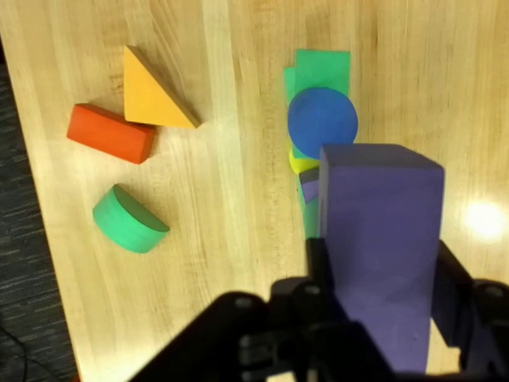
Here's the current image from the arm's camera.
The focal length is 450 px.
**Is it false that the red block @ (111, 133) sits right of the photo's centre?**
Yes

**In which direction, right or left, would the green half-round block @ (128, 221) travel across the frame if it were brought toward the middle?**
Right

